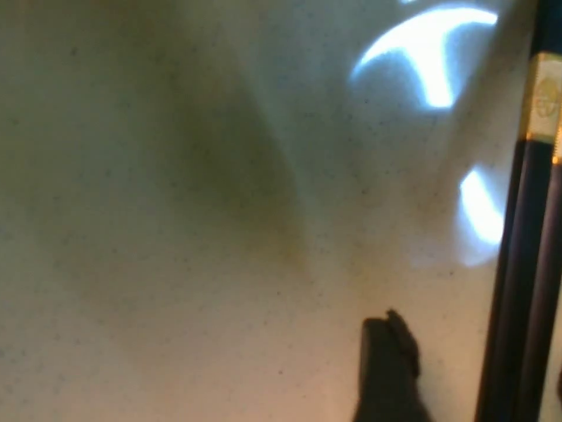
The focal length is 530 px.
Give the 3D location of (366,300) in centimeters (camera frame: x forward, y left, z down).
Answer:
(17.3, -2.8, 2.9)

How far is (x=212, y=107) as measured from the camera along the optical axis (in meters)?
0.15

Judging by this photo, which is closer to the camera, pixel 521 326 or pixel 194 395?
pixel 521 326

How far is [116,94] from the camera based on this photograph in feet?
0.49

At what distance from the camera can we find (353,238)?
165 millimetres

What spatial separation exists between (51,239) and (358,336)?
10.3 cm

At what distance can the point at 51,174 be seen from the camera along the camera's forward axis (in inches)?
6.17

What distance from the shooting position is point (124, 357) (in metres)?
0.18

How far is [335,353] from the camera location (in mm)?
180

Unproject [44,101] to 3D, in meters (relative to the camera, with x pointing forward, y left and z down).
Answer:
(0.149, 0.066, -0.030)

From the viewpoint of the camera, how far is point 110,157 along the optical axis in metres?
0.15

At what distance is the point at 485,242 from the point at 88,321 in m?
0.13

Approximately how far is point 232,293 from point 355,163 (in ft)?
0.19

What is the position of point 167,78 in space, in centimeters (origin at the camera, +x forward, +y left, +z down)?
(14.7, 3.1, -3.6)

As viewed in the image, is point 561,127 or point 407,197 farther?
point 407,197

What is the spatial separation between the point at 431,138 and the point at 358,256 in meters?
0.04

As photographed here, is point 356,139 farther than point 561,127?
Yes

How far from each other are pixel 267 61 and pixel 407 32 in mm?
38

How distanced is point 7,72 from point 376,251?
0.386 ft

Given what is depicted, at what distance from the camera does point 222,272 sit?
0.17 metres

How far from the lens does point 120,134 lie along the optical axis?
15.3 cm
